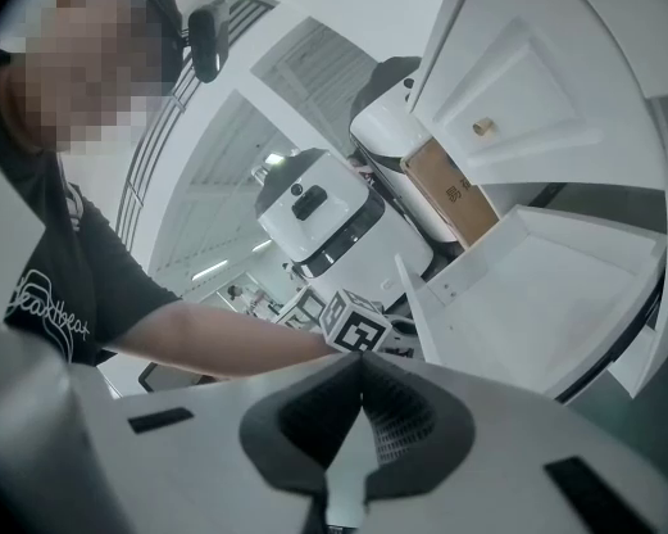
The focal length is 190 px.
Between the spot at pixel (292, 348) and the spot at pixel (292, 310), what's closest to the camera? The spot at pixel (292, 348)
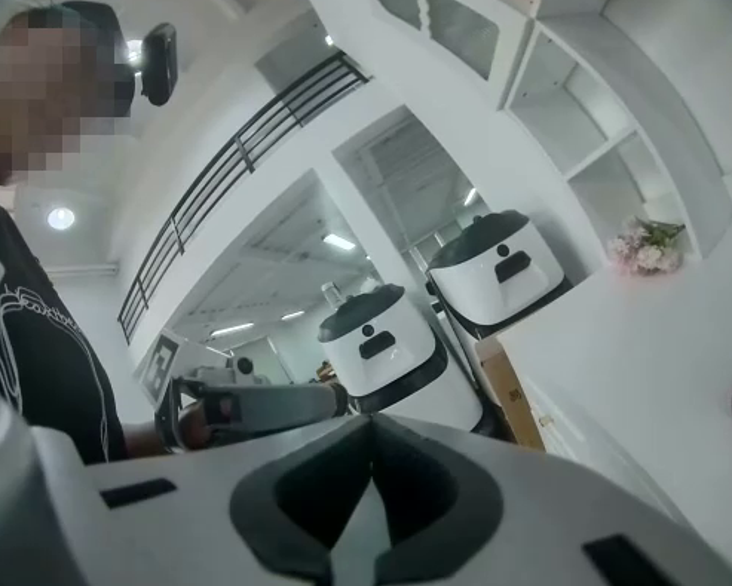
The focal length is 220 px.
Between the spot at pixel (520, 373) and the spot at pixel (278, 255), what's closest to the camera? The spot at pixel (520, 373)
